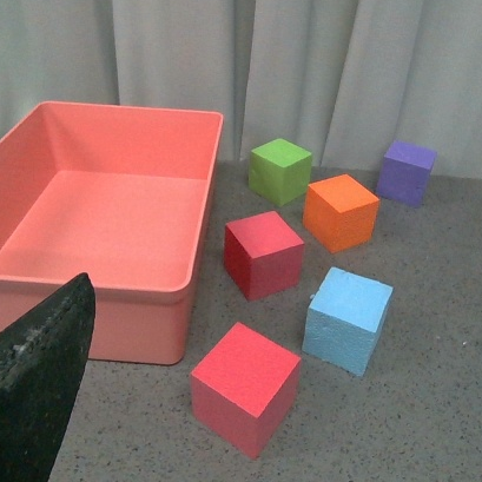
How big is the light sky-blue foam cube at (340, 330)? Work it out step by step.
True span ≈ 8.0 cm
Endpoints: (330, 362), (359, 276)
Span in the image = √((359 − 330)² + (362 − 276)²) = 91 px
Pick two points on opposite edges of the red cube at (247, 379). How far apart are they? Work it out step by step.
True span ≈ 7.9 cm
Endpoints: (213, 430), (273, 343)
Span in the image = √((273 − 213)² + (430 − 343)²) = 106 px
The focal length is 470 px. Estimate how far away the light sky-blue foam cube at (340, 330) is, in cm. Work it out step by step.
Depth = focal length × true span ÷ span in the image = 470 × 8.0 ÷ 91 = 41.3 cm
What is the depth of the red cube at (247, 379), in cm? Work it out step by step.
Depth = focal length × true span ÷ span in the image = 470 × 7.9 ÷ 106 = 35.0 cm
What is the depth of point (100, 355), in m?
0.399
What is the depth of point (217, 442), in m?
0.354
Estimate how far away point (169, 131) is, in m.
0.624
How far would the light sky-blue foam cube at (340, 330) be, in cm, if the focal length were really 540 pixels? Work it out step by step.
Depth = focal length × true span ÷ span in the image = 540 × 8.0 ÷ 91 = 47.5 cm
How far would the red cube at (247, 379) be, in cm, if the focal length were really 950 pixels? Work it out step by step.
Depth = focal length × true span ÷ span in the image = 950 × 7.9 ÷ 106 = 70.8 cm
